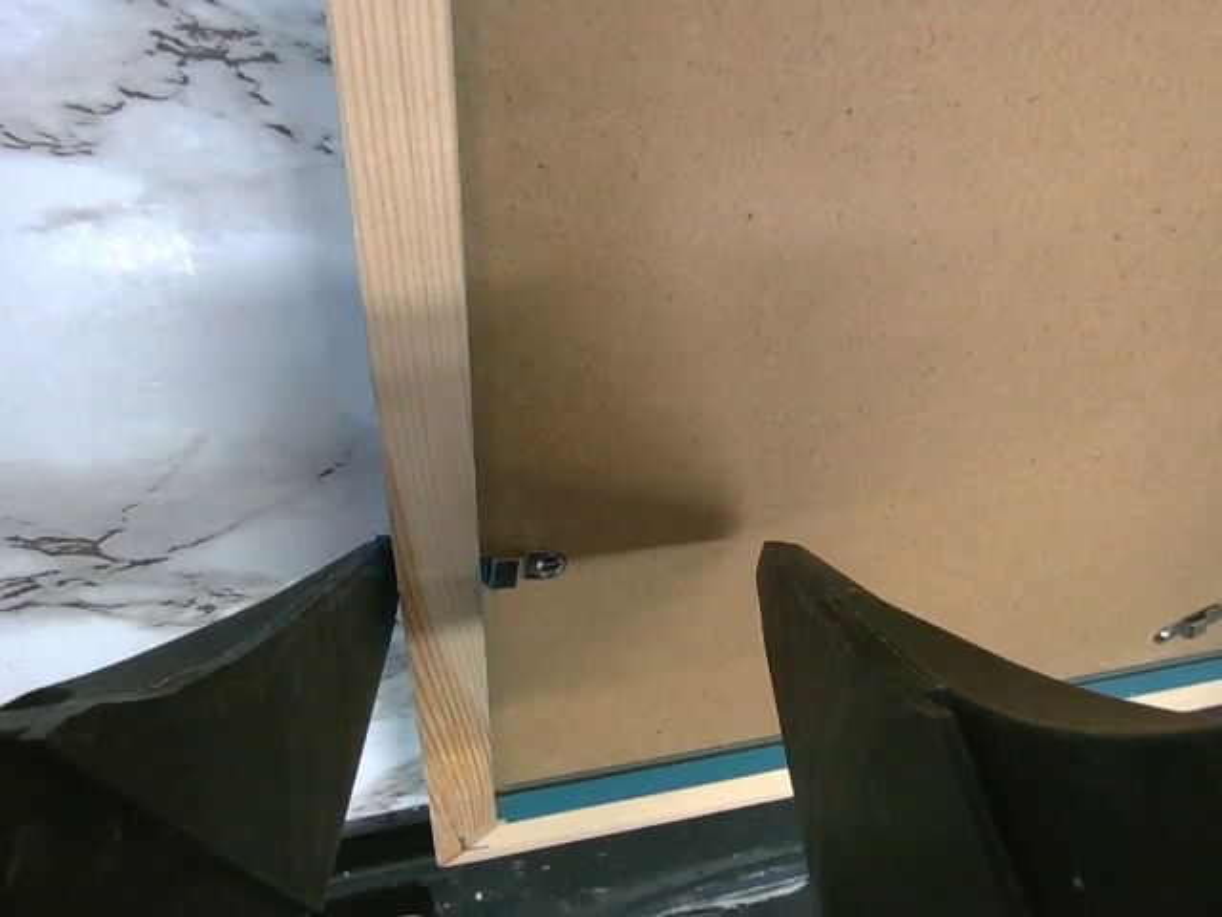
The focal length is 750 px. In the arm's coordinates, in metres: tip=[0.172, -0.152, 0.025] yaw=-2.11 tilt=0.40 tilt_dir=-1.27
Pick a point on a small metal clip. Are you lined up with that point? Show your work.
Small metal clip: pixel (520, 566)
Going straight down, the gripper lands at: (574, 536)
Gap right in the image: about -0.012 m
Gap up in the image: about -0.006 m
Image right, in the arm's axes = (cos(yaw), sin(yaw)) = (cos(-2.11), sin(-2.11)) = (-0.513, -0.858)
Image up, in the arm's axes = (-sin(yaw), cos(yaw)) = (0.858, -0.513)
Move = gap right * image right + gap up * image up = -0.012 * (-0.513, -0.858) + (-0.006) * (0.858, -0.513) = (0.001, 0.013) m
Goal = tip + move = (0.172, -0.152) + (0.001, 0.013) = (0.173, -0.139) m
Length of the move = sqrt(0.001^2 + 0.013^2) = 0.013 m
Lined up (within 0.02 m)? 0.013 < 0.02, so yes
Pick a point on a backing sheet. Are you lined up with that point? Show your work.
Backing sheet: pixel (821, 287)
Going straight down, the gripper lands at: (574, 536)
Gap right in the image: about 0.049 m
Gap up in the image: about 0.048 m
Image right, in the arm's axes = (cos(yaw), sin(yaw)) = (cos(-2.11), sin(-2.11)) = (-0.513, -0.858)
Image up, in the arm's axes = (-sin(yaw), cos(yaw)) = (0.858, -0.513)
Move = gap right * image right + gap up * image up = 0.049 * (-0.513, -0.858) + 0.048 * (0.858, -0.513) = (0.016, -0.067) m
Goal = tip + move = (0.172, -0.152) + (0.016, -0.067) = (0.188, -0.219) m
Length of the move = sqrt(0.016^2 + (-0.067)^2) = 0.069 m
Lined up (within 0.02 m)? 0.069 >= 0.02, so no
